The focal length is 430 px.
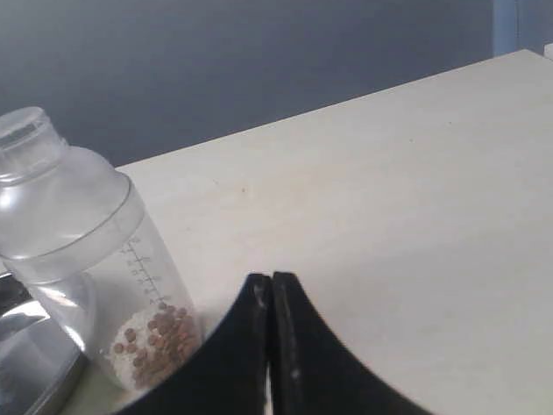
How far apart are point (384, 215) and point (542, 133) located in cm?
18.5

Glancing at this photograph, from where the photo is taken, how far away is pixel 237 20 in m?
0.824

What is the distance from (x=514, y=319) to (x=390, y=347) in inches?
3.16

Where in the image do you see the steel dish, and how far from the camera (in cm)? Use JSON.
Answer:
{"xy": [26, 355], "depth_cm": 37.8}

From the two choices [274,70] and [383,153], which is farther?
[274,70]

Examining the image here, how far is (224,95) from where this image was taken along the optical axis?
0.914 m

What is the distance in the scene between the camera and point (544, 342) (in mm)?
266

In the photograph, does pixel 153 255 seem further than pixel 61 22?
No

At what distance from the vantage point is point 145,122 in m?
0.946

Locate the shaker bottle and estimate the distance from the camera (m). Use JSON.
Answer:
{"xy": [88, 250], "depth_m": 0.240}

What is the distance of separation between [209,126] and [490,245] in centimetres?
72.8

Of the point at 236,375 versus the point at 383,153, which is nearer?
the point at 236,375

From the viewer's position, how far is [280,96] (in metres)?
0.925

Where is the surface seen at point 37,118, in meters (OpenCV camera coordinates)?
(-0.129, -0.048, 0.232)

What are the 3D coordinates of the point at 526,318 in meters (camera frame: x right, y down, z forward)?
(0.159, 0.071, 0.282)

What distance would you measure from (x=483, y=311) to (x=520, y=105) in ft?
0.964

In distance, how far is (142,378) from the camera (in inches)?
11.76

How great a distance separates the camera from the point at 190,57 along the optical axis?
862 millimetres

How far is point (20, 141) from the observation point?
0.223 meters
